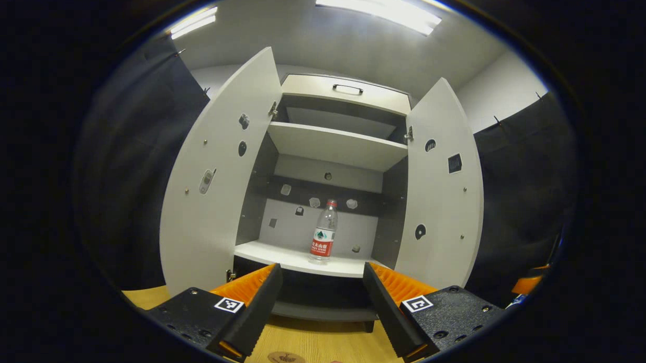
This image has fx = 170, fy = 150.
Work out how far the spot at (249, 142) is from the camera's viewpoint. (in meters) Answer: 0.395 m
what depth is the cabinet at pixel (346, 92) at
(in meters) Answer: 0.531 m
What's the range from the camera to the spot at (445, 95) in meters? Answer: 0.283 m
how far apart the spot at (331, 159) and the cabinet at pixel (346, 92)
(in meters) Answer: 0.317 m
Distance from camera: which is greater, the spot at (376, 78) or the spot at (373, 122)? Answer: The spot at (376, 78)
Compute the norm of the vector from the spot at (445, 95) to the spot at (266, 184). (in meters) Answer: 0.699 m
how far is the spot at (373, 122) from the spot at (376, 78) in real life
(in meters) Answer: 1.524 m
